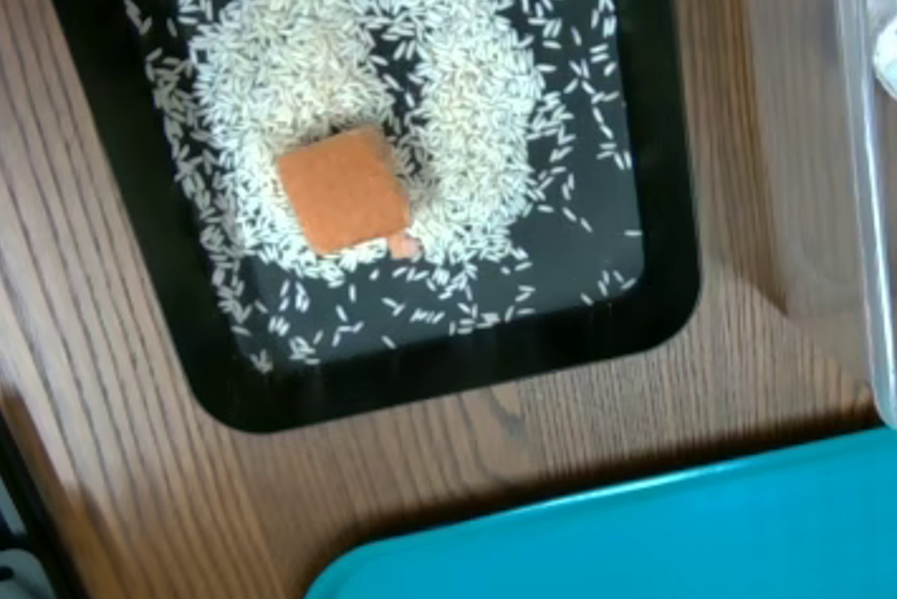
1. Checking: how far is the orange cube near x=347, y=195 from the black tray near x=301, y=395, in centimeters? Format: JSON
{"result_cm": 8.4}
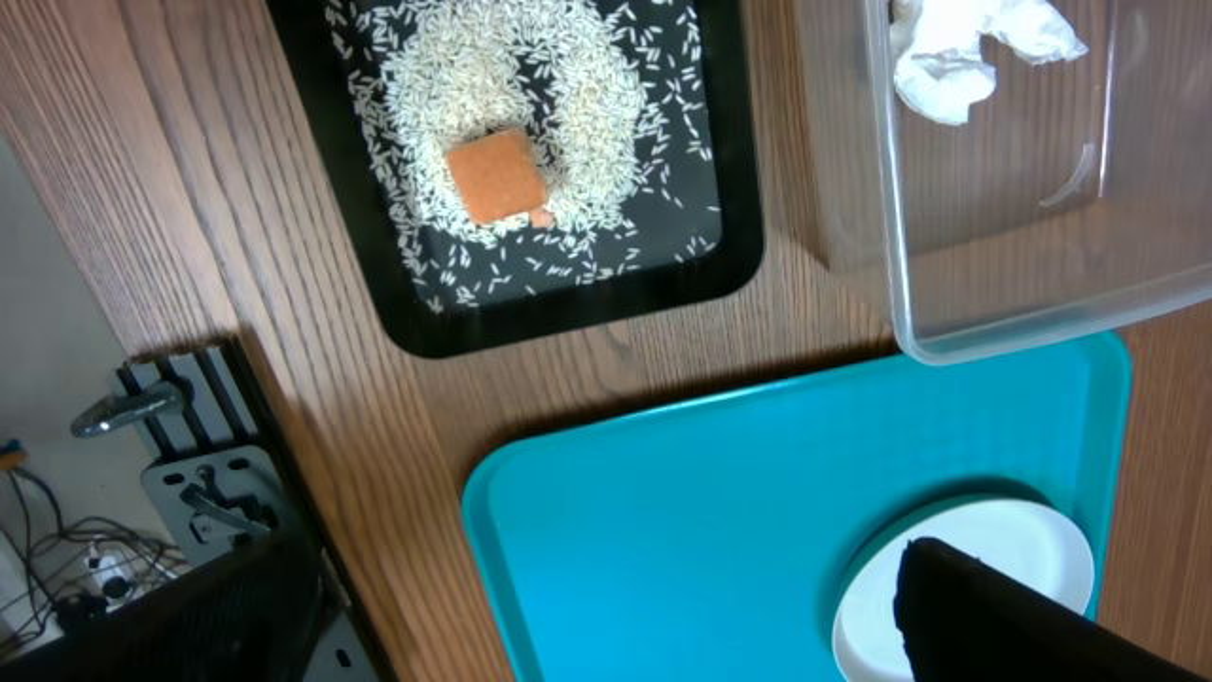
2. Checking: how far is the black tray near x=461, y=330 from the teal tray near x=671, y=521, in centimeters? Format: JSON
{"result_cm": 18.2}
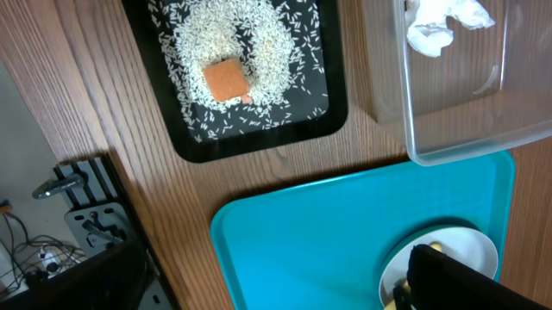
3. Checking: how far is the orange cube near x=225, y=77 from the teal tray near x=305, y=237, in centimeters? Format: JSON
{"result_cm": 24.1}
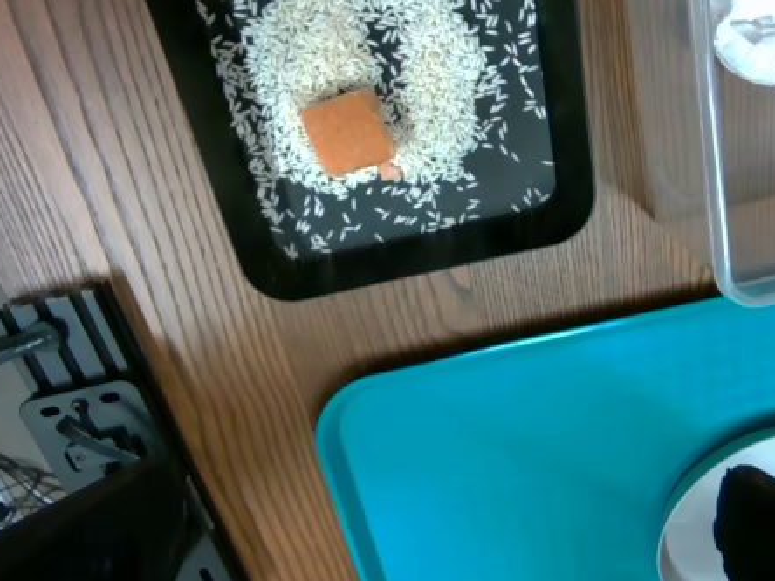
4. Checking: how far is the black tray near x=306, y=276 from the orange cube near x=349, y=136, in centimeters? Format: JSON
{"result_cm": 8.7}
